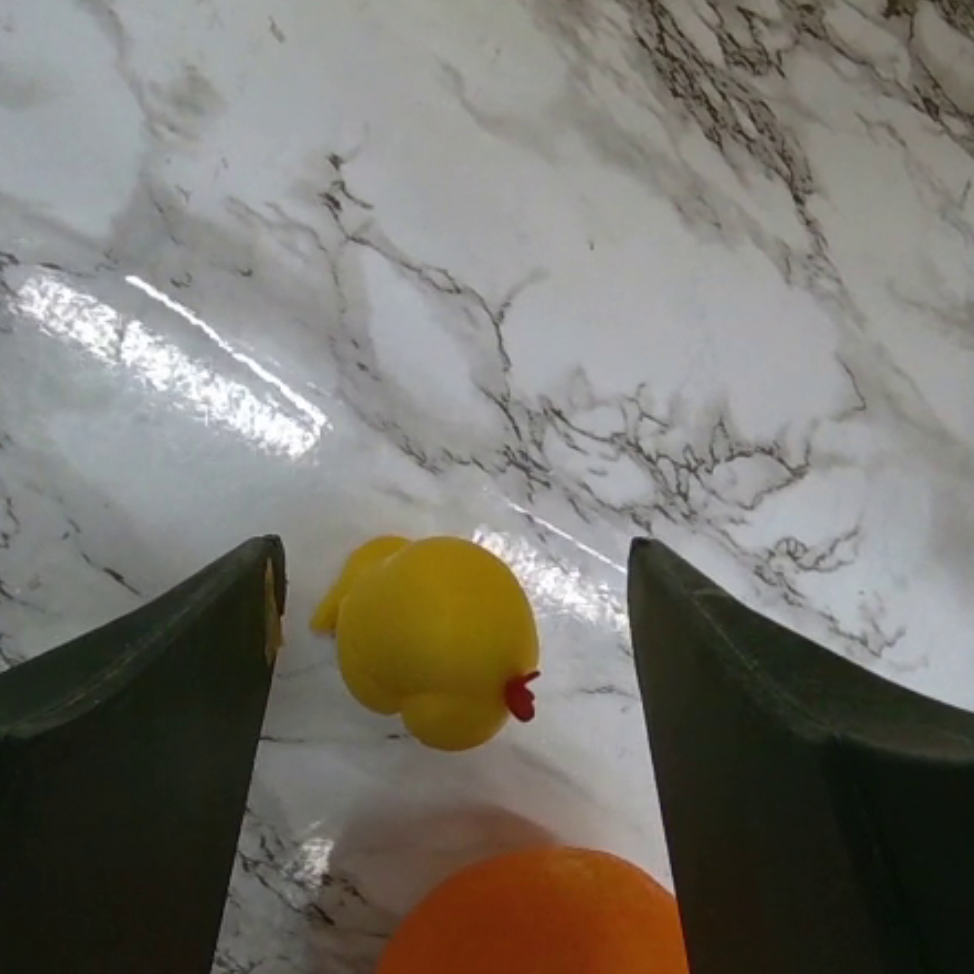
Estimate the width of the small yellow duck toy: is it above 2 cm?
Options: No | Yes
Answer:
Yes
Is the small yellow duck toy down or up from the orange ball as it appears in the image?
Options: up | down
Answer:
up
